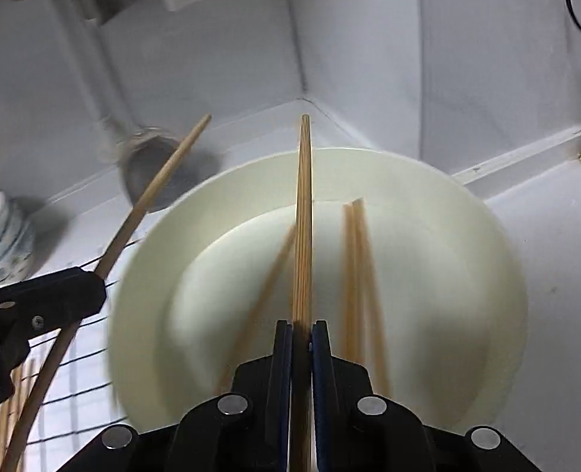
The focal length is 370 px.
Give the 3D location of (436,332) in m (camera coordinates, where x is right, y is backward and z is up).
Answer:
(0.105, -0.242, -0.069)

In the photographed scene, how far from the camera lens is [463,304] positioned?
0.251m

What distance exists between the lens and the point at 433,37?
225 mm

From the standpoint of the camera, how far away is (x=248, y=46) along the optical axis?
434 millimetres

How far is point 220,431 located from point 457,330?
0.220 m

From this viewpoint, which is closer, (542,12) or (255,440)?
(255,440)

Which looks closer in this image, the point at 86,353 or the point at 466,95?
the point at 466,95

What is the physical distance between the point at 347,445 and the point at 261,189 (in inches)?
11.48

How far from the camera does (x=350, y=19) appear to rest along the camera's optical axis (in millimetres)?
301

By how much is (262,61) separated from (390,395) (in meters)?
0.430

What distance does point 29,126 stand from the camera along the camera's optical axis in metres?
0.378

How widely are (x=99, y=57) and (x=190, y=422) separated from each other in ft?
1.471

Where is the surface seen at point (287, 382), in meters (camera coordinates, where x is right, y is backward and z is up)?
(-0.001, -0.088, -0.037)

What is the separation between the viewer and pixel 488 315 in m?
0.236

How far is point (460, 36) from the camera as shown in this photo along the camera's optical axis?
23.0cm

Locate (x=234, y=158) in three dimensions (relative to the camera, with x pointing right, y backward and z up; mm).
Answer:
(-76, -489, 106)

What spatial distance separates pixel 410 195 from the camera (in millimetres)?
306

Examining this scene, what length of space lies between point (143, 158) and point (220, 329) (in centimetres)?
23.2

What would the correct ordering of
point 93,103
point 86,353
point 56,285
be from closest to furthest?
point 56,285, point 86,353, point 93,103

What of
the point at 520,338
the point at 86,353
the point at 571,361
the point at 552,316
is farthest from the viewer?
the point at 86,353

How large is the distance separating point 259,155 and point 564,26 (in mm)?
410

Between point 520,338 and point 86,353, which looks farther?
point 86,353

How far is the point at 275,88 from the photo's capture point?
1.601 ft
